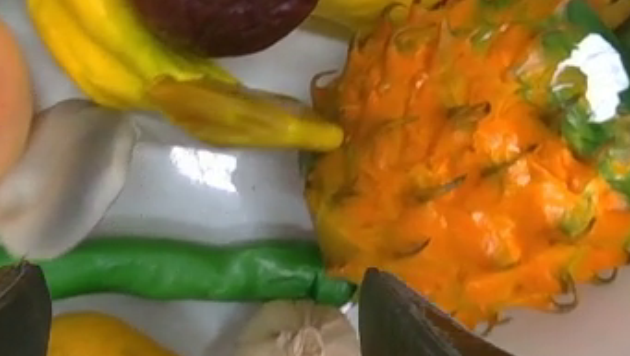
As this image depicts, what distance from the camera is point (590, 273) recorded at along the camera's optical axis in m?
0.229

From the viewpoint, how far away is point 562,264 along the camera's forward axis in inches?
8.71

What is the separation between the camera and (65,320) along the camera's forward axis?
244mm

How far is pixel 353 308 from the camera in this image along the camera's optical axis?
0.290m

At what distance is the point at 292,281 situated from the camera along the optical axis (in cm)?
28.0

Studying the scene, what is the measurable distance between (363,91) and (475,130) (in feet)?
0.120

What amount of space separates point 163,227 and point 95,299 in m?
0.035

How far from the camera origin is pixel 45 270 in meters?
0.257

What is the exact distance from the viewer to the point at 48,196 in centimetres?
23.4

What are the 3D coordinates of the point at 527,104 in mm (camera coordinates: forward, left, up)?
(208, -52, 18)

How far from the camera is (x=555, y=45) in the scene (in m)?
0.212

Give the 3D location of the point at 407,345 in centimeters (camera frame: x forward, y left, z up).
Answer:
(11.0, -1.2, -2.3)

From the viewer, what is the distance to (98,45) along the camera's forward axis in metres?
0.237

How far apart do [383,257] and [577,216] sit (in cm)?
5.2

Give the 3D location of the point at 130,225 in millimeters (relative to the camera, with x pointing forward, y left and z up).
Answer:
(278, 66, -17)

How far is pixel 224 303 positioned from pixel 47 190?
8.1 cm

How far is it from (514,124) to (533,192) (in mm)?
18
